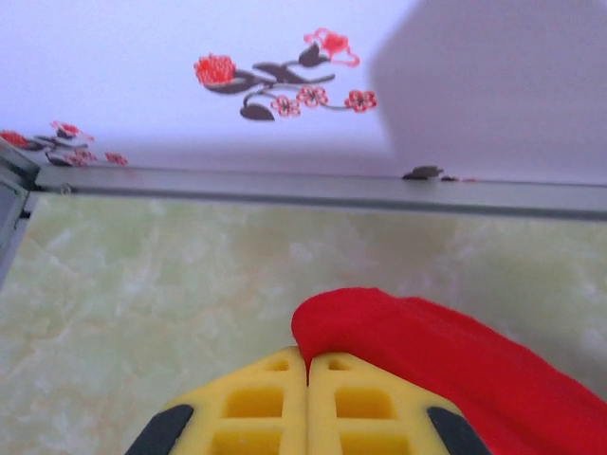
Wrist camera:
* **the surface at (555, 231) depth from viewpoint:** 268 mm
* **the surface at (564, 266) depth from viewpoint:** 258 mm
* **the surface at (158, 409) camera distance:** 262 mm
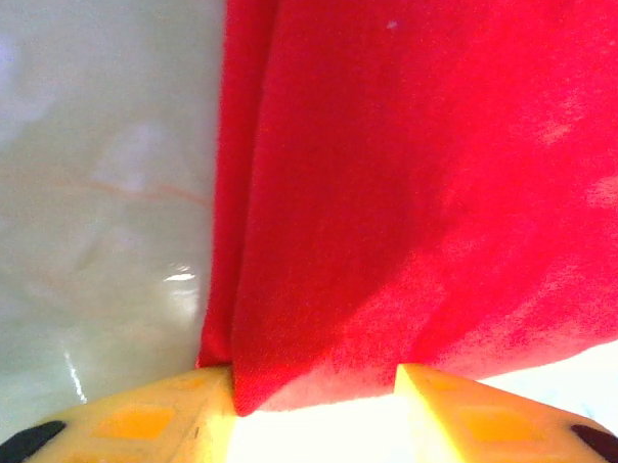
* **the surface at (305, 398) depth from viewpoint:** 97 mm
* **the surface at (378, 13) depth from viewpoint:** 63 mm
* **the surface at (64, 351) camera distance:** 72 mm
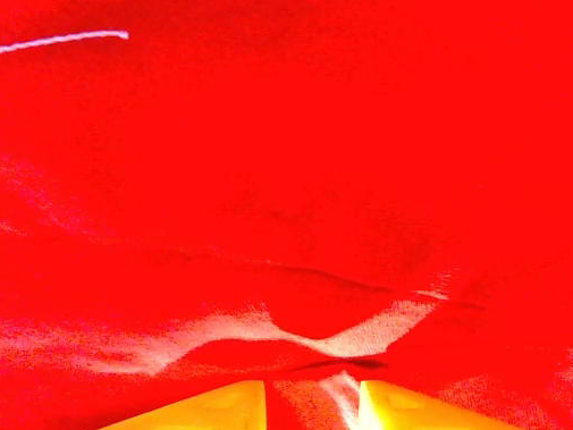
* **the surface at (277, 205) depth from viewpoint:** 89 mm
* **the surface at (301, 356) depth from viewpoint:** 98 mm
* **the surface at (279, 330) camera distance:** 96 mm
